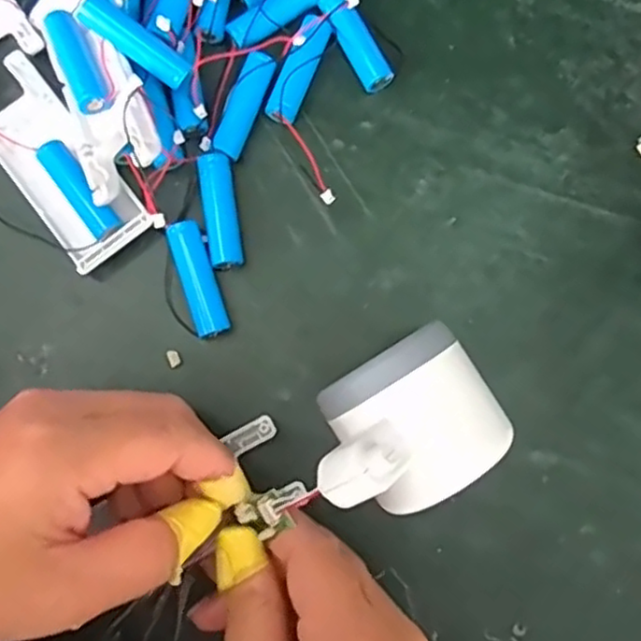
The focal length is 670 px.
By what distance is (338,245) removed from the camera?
302mm

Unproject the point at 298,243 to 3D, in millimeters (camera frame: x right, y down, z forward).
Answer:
(-10, -35, 302)

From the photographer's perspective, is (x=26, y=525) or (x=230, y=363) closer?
(x=26, y=525)

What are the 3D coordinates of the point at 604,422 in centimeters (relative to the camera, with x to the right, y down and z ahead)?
(12.1, 4.3, 29.2)

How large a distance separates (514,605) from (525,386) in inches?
3.51

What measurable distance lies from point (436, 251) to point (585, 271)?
67mm

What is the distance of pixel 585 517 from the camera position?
28.7 centimetres

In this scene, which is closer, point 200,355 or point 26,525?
point 26,525

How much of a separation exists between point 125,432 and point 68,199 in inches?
4.94

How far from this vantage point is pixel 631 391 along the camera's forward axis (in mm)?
295

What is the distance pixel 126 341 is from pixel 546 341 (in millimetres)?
185

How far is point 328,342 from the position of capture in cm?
29.8

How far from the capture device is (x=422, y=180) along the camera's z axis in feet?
1.003

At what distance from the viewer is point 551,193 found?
0.305m

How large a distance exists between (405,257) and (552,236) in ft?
0.220

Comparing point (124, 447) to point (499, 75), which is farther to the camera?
point (499, 75)

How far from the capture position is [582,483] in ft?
0.947

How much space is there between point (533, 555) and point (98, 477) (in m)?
0.179

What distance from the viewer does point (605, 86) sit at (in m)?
0.310

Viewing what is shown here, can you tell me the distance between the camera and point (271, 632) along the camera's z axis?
0.774 ft

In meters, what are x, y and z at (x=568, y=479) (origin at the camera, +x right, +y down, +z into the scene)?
(0.104, 0.067, 0.289)
